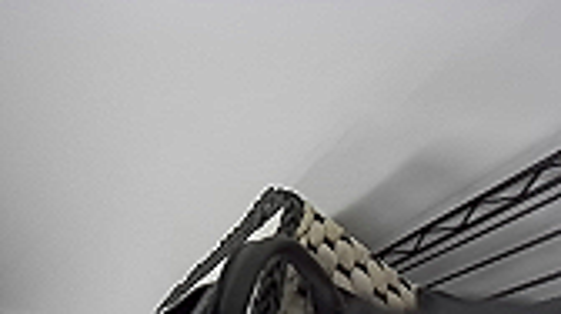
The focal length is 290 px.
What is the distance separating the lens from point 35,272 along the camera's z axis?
30.61 inches

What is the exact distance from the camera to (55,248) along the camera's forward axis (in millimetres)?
671

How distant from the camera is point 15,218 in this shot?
2.187 feet

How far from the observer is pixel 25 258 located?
2.487ft

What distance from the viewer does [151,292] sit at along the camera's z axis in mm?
625

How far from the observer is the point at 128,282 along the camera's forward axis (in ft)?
2.083

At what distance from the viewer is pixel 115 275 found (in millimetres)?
641
